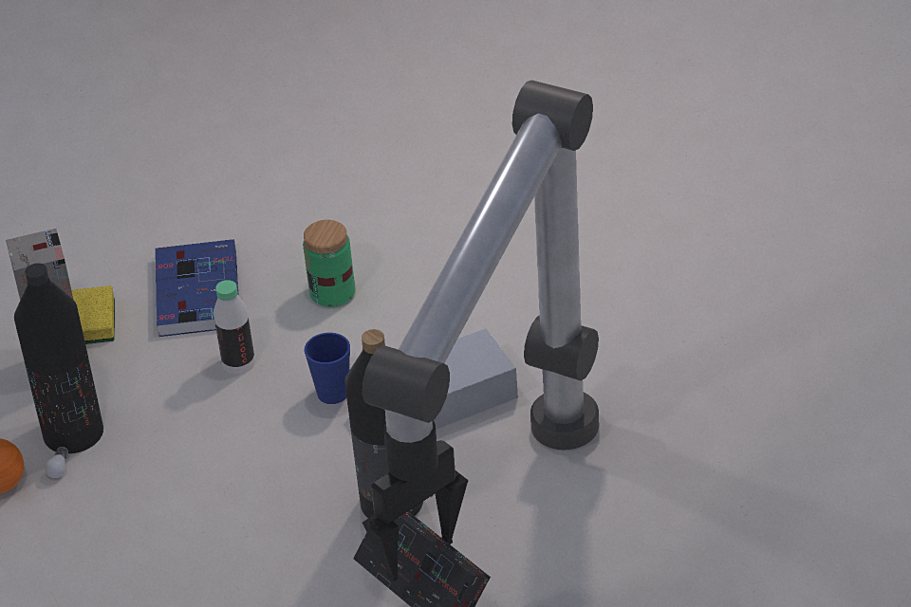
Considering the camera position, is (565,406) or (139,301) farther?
(139,301)

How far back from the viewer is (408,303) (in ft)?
12.450

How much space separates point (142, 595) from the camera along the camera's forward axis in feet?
11.117

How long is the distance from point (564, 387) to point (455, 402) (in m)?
0.177

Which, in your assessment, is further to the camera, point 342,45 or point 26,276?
point 342,45

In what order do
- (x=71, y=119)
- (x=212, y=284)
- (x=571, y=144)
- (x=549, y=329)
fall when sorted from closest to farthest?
1. (x=571, y=144)
2. (x=549, y=329)
3. (x=212, y=284)
4. (x=71, y=119)

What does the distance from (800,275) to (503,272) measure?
0.449 meters

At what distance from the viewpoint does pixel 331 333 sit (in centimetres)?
362.1

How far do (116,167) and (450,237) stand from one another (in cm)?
58.6

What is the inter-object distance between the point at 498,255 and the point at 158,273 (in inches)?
35.87

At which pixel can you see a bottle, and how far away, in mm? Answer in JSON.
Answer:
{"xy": [57, 364], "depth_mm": 3484}

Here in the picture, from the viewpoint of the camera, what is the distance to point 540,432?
11.596ft

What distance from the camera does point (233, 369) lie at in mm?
3695

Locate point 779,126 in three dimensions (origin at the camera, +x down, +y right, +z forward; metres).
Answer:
(-0.285, 0.523, 4.056)

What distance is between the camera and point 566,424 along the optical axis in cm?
353.1

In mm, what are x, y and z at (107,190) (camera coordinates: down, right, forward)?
(-182, -559, 4043)

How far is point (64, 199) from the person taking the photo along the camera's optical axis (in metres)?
4.032

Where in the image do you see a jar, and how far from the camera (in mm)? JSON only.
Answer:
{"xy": [328, 263], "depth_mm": 3733}

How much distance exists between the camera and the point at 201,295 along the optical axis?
12.471ft
